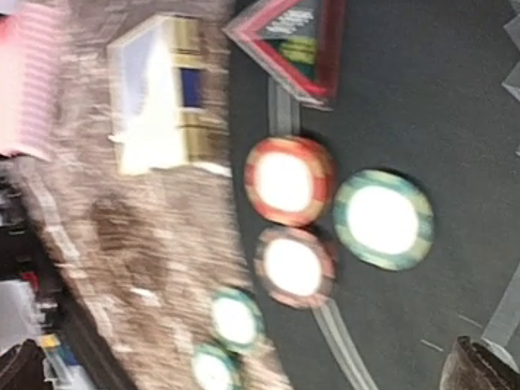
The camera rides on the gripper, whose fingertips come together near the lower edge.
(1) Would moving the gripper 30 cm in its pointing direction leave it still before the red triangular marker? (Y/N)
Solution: N
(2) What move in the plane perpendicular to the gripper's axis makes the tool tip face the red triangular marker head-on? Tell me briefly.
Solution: 2.2 cm to the right and 2.7 cm up.
